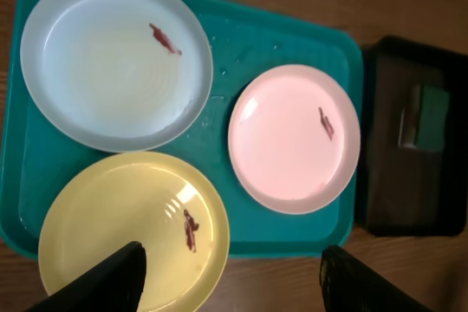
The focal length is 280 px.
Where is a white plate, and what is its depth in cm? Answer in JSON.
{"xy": [120, 87], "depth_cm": 30.4}
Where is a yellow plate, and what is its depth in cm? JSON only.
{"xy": [121, 204], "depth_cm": 30.1}
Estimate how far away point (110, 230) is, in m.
0.297
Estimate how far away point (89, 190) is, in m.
0.285
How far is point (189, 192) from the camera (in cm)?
32.2
